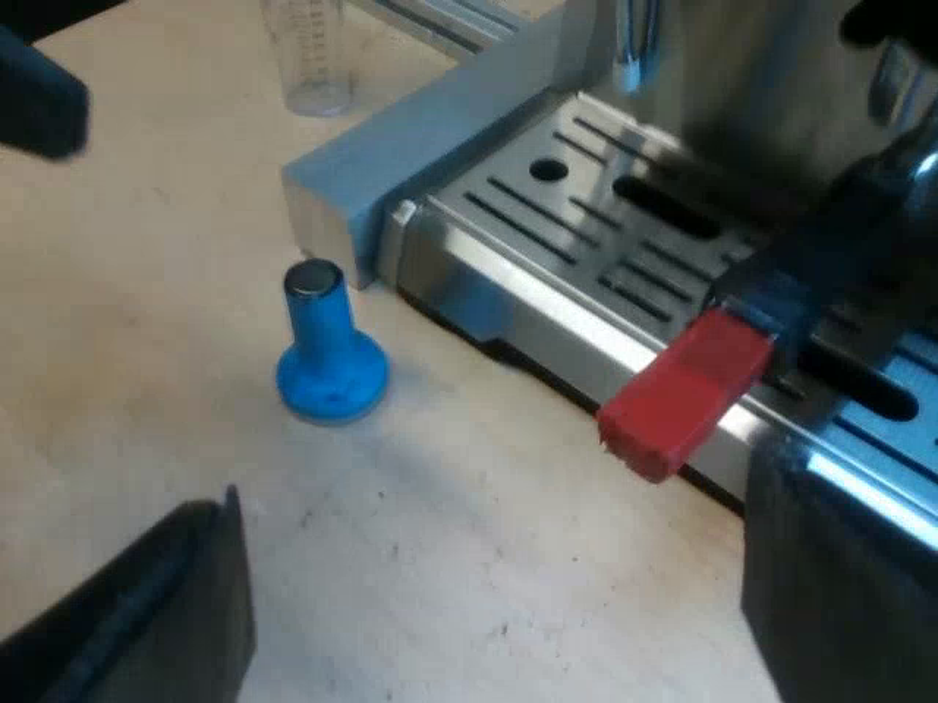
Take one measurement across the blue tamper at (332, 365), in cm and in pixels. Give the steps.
Actual span ≈ 7.7 cm
Opposite edges: (332, 262), (332, 423)
Apparent span = 423 - 262 = 161 px
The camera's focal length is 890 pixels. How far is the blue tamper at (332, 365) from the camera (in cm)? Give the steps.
Depth = focal length * actual span / apparent span = 890 * 7.7 / 161 = 42.6 cm
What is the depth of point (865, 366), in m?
0.379
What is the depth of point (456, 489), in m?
0.402
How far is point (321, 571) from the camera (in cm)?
37.4
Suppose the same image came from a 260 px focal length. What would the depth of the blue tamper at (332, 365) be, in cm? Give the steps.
Depth = focal length * actual span / apparent span = 260 * 7.7 / 161 = 12.4 cm
